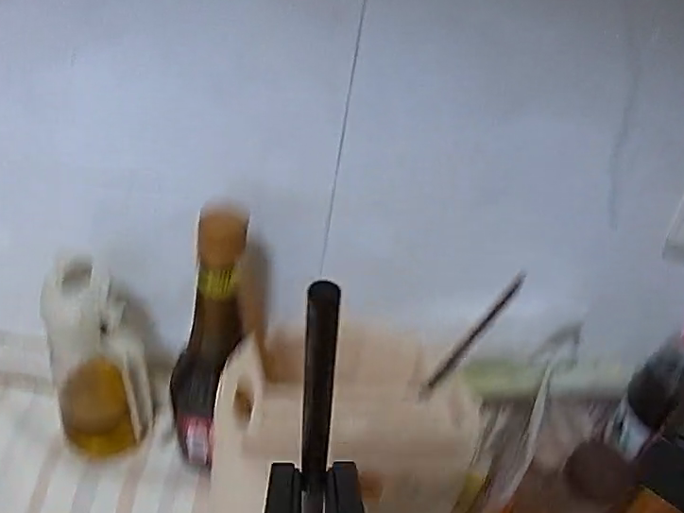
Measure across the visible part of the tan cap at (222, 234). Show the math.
Actual size ~ 3.9 cm
Endpoints: (222, 205), (222, 268)
Size in the image = 268 - 205 = 63 px
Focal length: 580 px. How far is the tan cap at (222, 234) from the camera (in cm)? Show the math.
Distance = focal length * actual size / size in the image = 580 * 3.9 / 63 = 35.9 cm
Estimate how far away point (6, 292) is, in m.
0.464
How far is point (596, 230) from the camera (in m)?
0.371
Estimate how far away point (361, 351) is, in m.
0.334
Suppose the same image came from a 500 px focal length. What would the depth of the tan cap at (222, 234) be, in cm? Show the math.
Distance = focal length * actual size / size in the image = 500 * 3.9 / 63 = 31.0 cm
